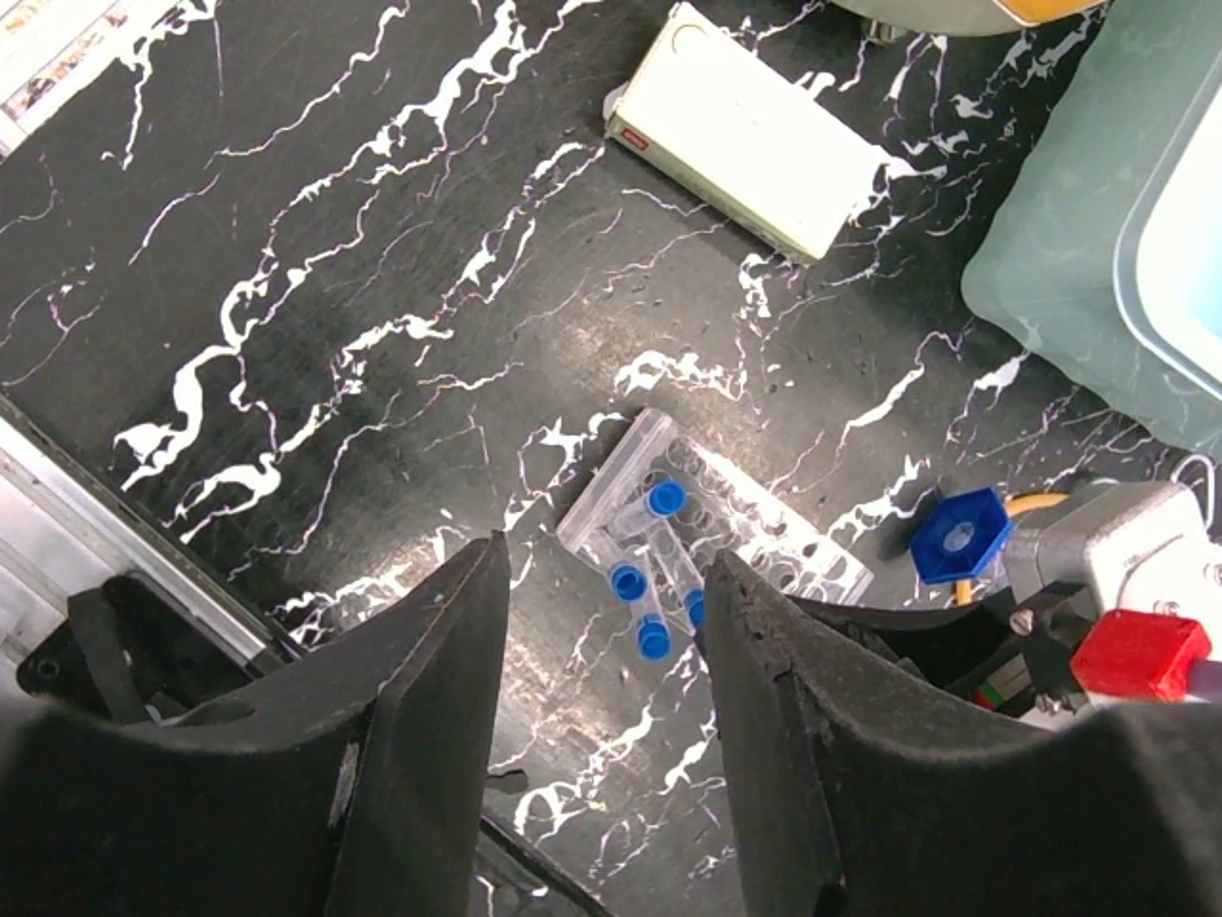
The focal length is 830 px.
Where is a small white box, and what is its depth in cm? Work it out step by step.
Position in the image: (709, 113)
Opposite edges: (642, 65), (849, 219)
Span in pixels = √((849 − 642)² + (219 − 65)²) = 258 px
True span ≈ 11.2 cm
Depth = focal length × true span / span in pixels = 830 × 11.2 / 258 = 36.0 cm
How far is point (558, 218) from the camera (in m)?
0.38
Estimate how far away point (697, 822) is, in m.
0.44
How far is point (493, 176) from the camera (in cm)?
37.2
